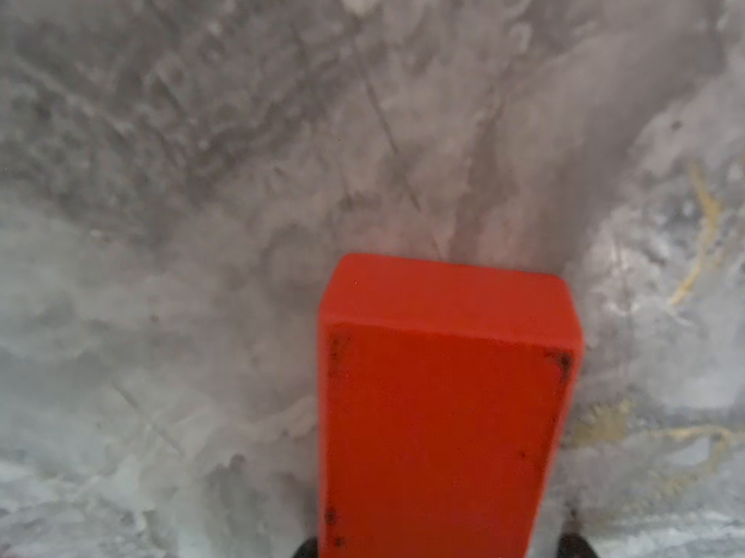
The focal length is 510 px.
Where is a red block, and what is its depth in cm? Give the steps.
Location: (499, 356)
Edges: (320, 450), (548, 468)
Size in the image = √((548 - 320)² + (468 - 450)²) = 229 px
Actual size ≈ 2.8 cm
Depth = focal length · actual size / size in the image = 510 · 2.8 / 229 = 6.2 cm
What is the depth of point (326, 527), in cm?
7.0
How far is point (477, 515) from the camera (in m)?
0.068
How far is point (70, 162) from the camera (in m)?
0.061
